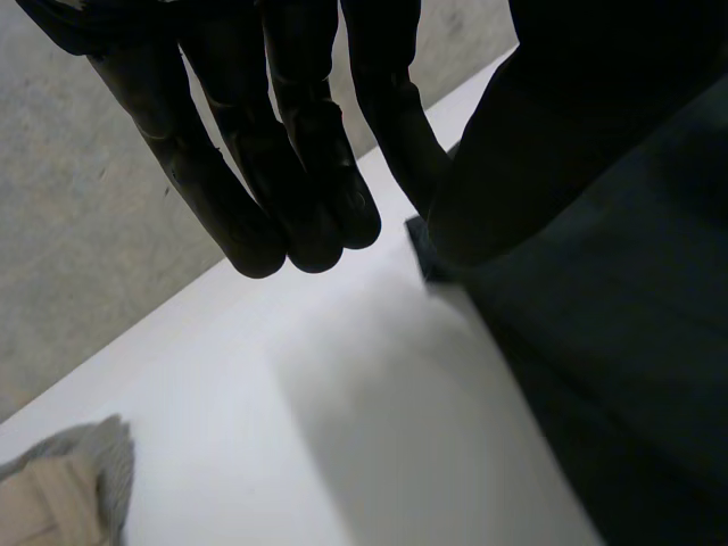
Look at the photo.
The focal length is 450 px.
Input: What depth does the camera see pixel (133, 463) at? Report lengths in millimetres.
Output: 253 mm
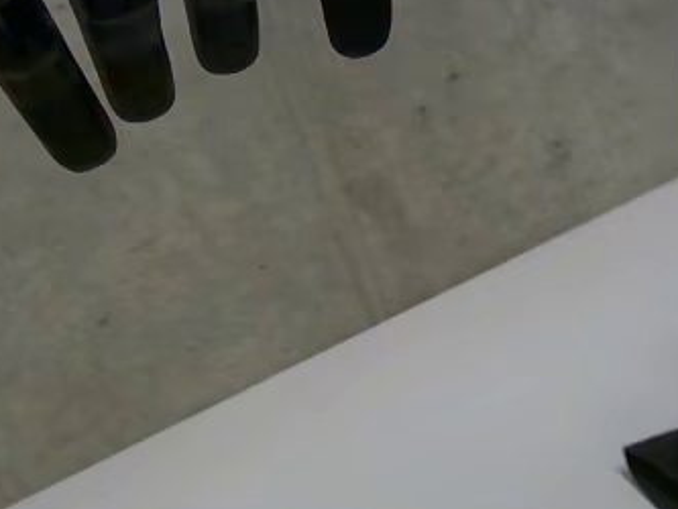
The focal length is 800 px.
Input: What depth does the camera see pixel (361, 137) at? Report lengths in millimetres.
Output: 643 mm
